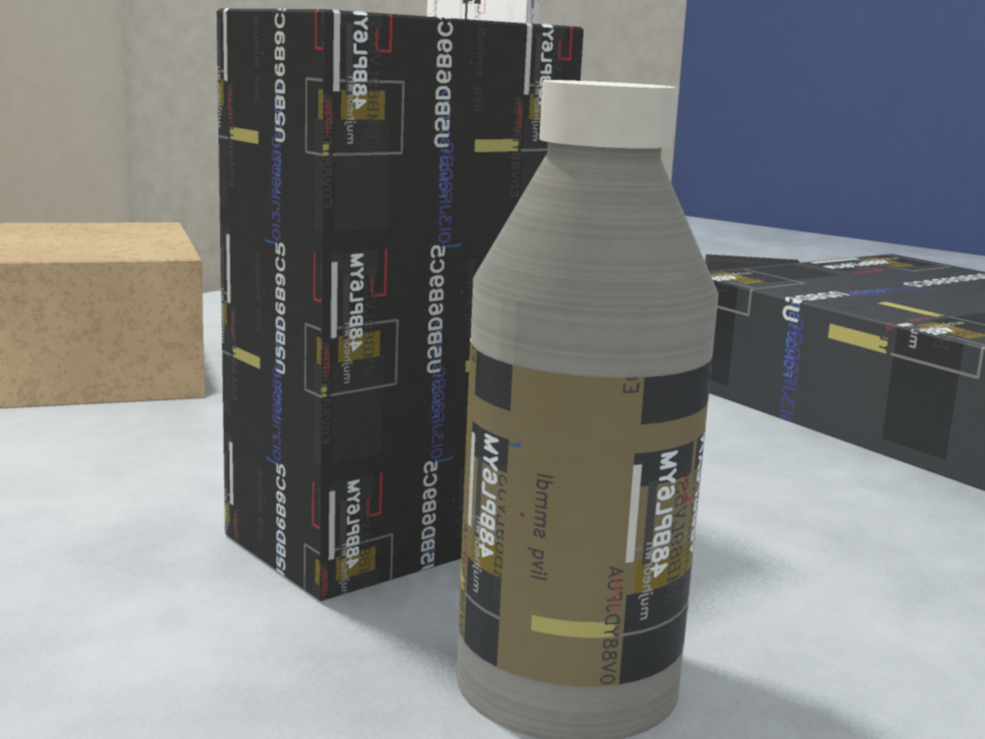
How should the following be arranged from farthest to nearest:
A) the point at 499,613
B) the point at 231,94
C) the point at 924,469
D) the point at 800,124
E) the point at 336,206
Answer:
the point at 800,124 → the point at 924,469 → the point at 231,94 → the point at 336,206 → the point at 499,613

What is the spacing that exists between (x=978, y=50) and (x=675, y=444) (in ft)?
2.932

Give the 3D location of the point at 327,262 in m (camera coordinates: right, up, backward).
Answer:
(-0.044, 0.029, -0.314)

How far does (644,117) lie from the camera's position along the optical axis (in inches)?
9.97

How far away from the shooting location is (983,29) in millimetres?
1011

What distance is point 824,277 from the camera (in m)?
0.579

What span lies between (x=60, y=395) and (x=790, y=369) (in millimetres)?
322

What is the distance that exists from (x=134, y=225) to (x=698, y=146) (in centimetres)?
73.7

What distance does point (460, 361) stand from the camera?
352 mm

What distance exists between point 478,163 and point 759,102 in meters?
0.874

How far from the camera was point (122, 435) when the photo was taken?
47.3 cm

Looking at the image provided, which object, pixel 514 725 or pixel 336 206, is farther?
pixel 336 206

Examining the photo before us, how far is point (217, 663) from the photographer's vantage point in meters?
0.304

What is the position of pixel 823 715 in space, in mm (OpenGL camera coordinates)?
(83, -87, -293)

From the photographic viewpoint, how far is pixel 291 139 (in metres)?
0.316

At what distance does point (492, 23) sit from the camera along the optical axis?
0.331 m

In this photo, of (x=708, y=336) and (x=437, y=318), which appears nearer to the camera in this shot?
(x=708, y=336)
